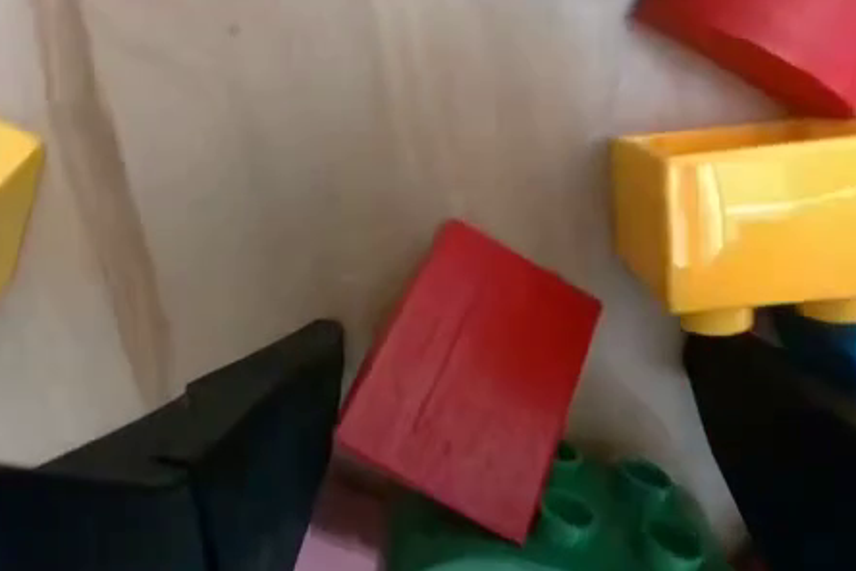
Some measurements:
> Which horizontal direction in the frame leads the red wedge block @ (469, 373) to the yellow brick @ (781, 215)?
right
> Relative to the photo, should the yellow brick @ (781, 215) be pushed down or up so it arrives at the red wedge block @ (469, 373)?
down
